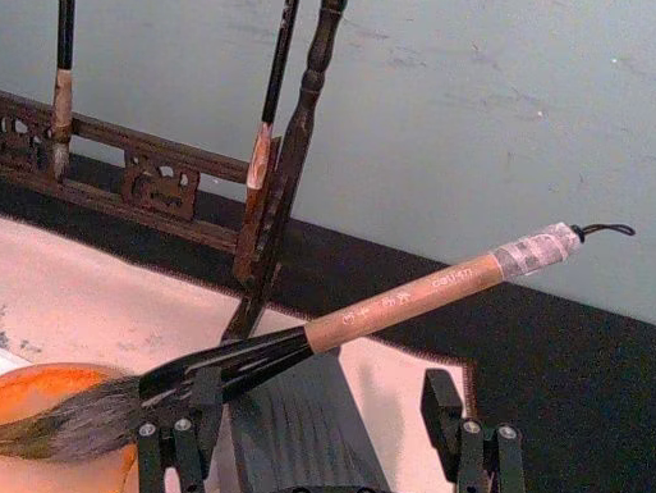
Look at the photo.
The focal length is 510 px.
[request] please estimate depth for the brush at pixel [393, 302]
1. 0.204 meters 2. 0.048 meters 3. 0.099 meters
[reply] 1
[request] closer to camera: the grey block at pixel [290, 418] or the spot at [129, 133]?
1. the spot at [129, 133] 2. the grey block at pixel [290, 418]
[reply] 2
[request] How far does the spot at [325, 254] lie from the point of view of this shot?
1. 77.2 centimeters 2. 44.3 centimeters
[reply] 2
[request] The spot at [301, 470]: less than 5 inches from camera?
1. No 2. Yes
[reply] 1
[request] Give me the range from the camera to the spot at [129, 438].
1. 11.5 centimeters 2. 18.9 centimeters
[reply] 2
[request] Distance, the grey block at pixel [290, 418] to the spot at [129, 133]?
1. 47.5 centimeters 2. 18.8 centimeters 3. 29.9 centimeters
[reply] 2
